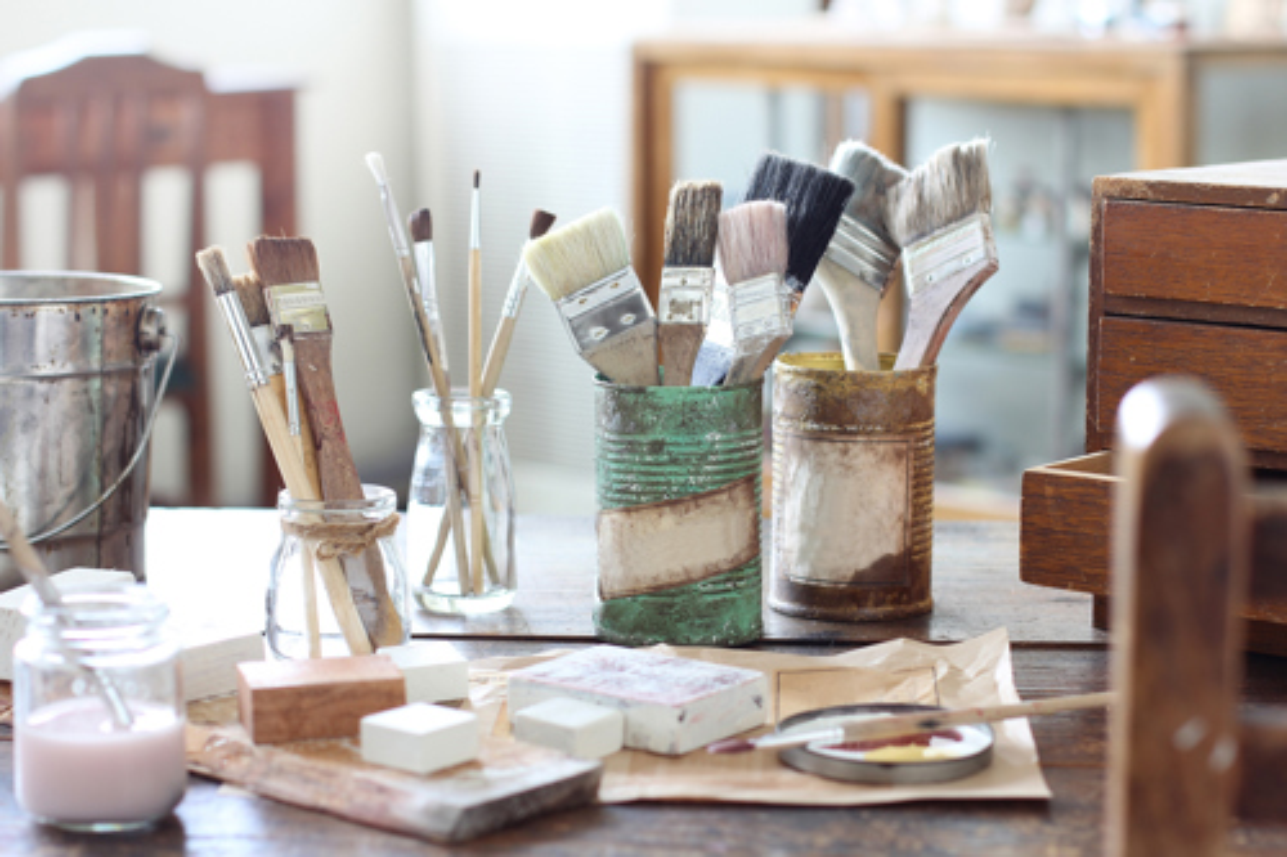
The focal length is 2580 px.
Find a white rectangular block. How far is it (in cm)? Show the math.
Pixel: (649, 696)
Edges: (510, 675), (765, 709)
Apparent span = √((765 - 510)² + (709 - 675)²) = 257 px
True span ≈ 9.7 cm
Distance from the camera = focal length · true span / apparent span = 2580 · 9.7 / 257 = 97.4 cm
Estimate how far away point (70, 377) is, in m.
1.113
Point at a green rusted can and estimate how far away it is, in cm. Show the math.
Pixel: (678, 513)
Edges: (678, 387), (678, 644)
Apparent span = 644 - 387 = 257 px
True span ≈ 10.8 cm
Distance from the camera = focal length · true span / apparent span = 2580 · 10.8 / 257 = 108.4 cm
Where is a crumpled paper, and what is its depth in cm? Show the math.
Pixel: (817, 691)
Edges: (487, 732), (1023, 721)
Apparent span = √((1023 - 487)² + (732 - 721)²) = 536 px
True span ≈ 21.3 cm
Distance from the camera = focal length · true span / apparent span = 2580 · 21.3 / 536 = 102.5 cm
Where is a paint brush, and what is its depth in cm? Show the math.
Pixel: (477, 392)
Edges: (477, 171), (477, 593)
Apparent span = 593 - 171 = 422 px
True span ≈ 18.8 cm
Distance from the camera = focal length · true span / apparent span = 2580 · 18.8 / 422 = 114.9 cm
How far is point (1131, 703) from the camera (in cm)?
72.1
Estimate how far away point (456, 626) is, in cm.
114.2
